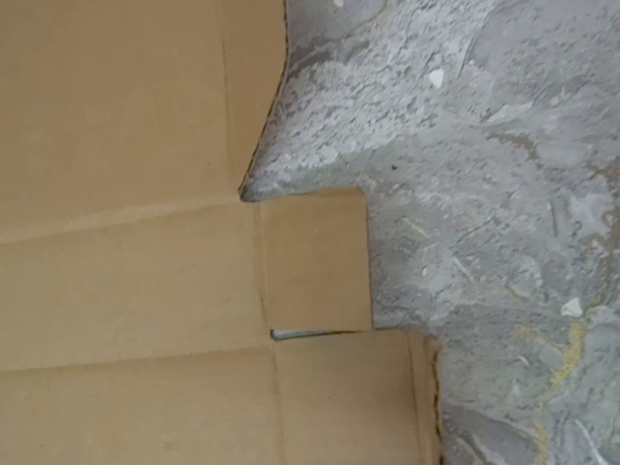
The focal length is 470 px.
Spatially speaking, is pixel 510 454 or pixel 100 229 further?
pixel 100 229

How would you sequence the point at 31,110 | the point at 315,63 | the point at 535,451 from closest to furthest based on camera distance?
the point at 535,451 → the point at 315,63 → the point at 31,110

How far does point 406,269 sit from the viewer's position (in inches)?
6.61

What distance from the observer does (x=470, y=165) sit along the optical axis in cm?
16.7

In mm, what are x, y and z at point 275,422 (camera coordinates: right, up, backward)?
(-13, -67, -170)

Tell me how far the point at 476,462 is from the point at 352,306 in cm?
6.5

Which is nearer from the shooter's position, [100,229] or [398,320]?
[398,320]

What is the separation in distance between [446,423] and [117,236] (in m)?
0.145

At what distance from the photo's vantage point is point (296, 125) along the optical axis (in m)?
0.184

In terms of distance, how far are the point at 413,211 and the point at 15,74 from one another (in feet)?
0.605

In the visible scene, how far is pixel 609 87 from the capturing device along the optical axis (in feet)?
0.525

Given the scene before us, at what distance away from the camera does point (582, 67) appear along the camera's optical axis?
163 mm

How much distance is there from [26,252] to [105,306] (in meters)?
0.046

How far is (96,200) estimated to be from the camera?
0.656 ft

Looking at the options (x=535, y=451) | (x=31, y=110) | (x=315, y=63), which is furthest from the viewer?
(x=31, y=110)

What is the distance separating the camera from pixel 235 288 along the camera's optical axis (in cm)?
18.1

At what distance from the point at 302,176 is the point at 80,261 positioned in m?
0.100

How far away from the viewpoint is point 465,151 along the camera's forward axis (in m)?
0.168

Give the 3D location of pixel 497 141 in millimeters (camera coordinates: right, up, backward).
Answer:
(64, 28, -166)

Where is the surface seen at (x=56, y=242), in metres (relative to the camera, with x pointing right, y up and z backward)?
(-0.109, -0.005, -0.202)

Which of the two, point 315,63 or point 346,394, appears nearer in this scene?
point 346,394

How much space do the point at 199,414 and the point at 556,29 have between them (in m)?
0.180

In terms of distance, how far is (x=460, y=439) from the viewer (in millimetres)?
156
